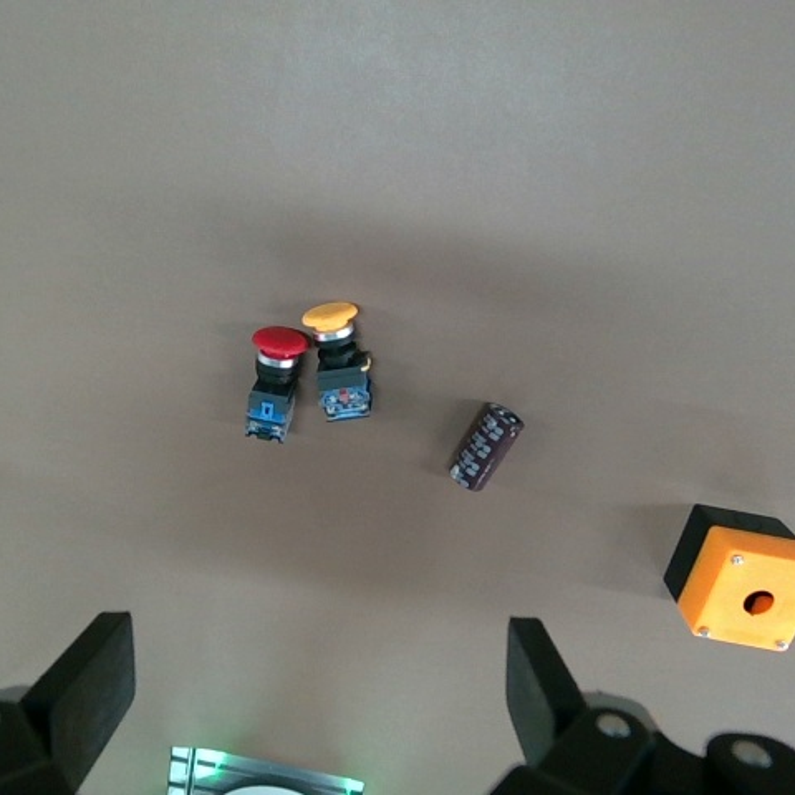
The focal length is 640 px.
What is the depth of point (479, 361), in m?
0.47
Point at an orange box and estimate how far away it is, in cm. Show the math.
Location: (746, 582)
Endpoints: (719, 639), (769, 517)
Span in the image = √((769 − 719)² + (639 − 517)²) = 132 px
Physical span ≈ 10.2 cm
Depth = focal length × physical span / span in the image = 640 × 10.2 / 132 = 49.5 cm
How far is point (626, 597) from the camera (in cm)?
53.7
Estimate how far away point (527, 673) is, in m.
0.13
